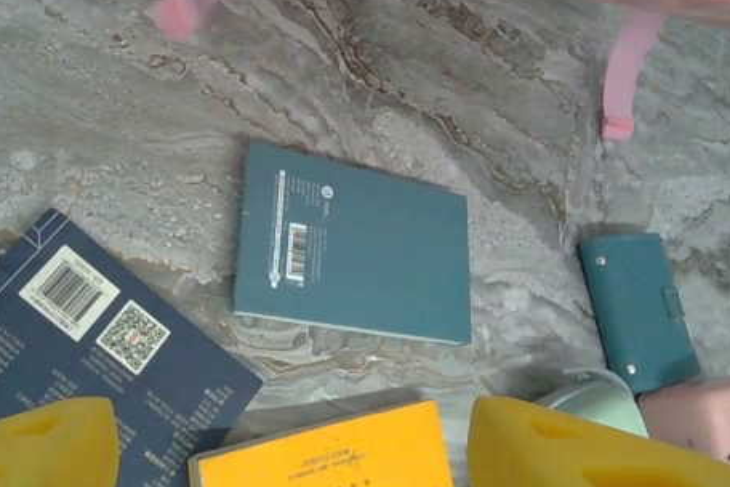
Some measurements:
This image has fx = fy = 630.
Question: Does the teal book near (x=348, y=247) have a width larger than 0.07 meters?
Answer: yep

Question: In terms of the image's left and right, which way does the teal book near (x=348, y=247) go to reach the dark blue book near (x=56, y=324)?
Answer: left

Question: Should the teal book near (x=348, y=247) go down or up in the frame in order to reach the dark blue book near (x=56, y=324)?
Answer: down

